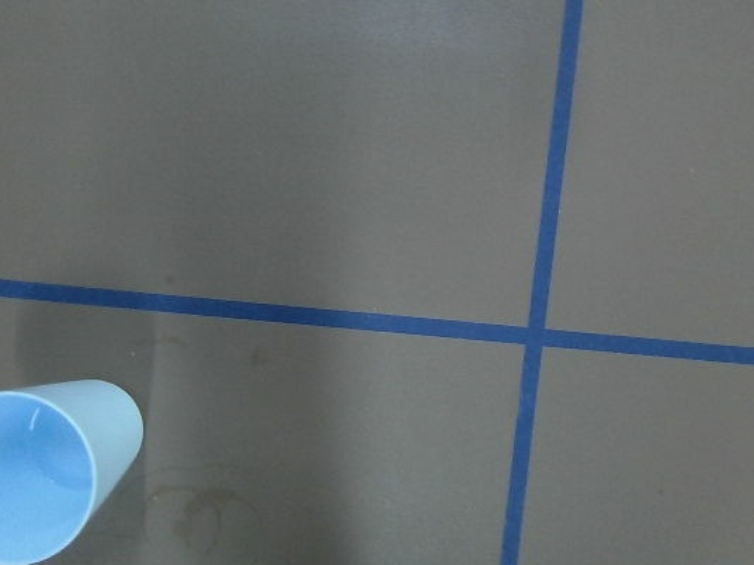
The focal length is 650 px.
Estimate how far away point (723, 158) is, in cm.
36.6
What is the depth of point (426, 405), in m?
0.367
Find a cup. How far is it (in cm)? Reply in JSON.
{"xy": [45, 451], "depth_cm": 35.6}
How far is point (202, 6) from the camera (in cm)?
35.7
